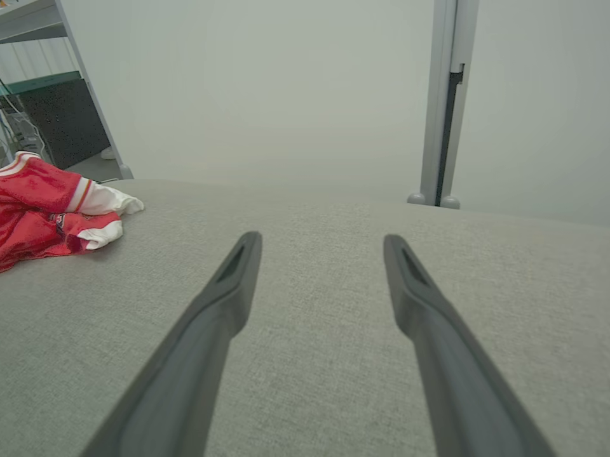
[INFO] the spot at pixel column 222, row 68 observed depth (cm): 73.6
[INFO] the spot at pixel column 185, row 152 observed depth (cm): 92.8
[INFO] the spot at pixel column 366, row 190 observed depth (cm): 72.2
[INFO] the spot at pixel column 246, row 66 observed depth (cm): 70.6
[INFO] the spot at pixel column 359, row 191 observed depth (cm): 73.0
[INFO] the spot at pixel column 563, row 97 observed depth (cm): 47.1
